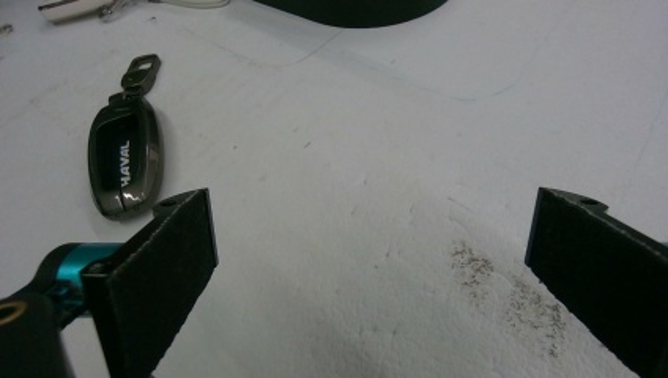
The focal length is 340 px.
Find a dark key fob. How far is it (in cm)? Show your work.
Pixel: (123, 139)
Opposite edges: (90, 137), (159, 137)
Size in the image = 159 - 90 = 69 px
Actual size: about 3.9 cm
Depth = focal length * actual size / size in the image = 340 * 3.9 / 69 = 19.2 cm
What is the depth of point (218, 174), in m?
0.195
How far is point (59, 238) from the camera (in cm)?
18.2
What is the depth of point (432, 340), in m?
0.134
